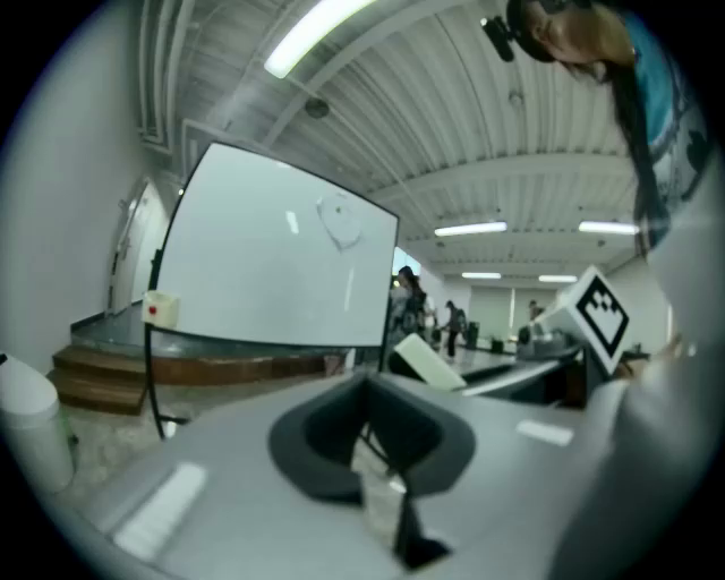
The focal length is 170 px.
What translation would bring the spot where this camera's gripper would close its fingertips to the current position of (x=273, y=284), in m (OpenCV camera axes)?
(-0.414, -0.073, 0.608)

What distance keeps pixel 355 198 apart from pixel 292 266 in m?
0.553

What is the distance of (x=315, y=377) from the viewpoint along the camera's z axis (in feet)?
6.896

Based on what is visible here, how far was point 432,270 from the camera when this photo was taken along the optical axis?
183.62 inches

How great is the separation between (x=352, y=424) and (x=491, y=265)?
5.438 metres

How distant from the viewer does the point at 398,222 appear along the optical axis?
1150mm

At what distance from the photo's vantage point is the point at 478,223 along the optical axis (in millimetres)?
2329

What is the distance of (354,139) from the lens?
1.643 m

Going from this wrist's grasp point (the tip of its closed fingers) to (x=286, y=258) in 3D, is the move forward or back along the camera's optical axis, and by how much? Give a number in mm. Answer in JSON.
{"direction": "forward", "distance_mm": 637}

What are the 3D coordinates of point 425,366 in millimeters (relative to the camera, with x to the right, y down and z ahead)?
(51, 64, 129)

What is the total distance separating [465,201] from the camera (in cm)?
230.1

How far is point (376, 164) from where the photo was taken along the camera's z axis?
2.025 m

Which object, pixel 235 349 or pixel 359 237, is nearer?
pixel 359 237

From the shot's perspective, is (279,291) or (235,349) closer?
(279,291)

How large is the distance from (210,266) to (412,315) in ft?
5.177

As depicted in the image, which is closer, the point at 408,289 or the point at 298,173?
the point at 298,173

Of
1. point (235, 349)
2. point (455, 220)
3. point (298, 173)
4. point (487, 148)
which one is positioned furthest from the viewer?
point (455, 220)

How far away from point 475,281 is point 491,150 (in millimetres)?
4176

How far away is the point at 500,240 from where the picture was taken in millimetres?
3018

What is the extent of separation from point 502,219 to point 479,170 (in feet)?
4.666

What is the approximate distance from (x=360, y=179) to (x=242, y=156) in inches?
84.35

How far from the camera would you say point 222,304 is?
0.597 meters

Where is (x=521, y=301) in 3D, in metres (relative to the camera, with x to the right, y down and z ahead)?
(4.518, 0.360, 3.856)

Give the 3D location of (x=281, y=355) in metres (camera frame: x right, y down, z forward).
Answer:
(-1.069, 0.859, 2.021)

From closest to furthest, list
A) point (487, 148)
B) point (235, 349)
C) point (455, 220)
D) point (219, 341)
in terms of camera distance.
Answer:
point (219, 341)
point (487, 148)
point (235, 349)
point (455, 220)

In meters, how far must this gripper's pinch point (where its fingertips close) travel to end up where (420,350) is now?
0.048

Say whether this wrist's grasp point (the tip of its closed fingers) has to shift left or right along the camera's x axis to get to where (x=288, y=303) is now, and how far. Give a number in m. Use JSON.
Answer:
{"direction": "left", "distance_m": 0.357}
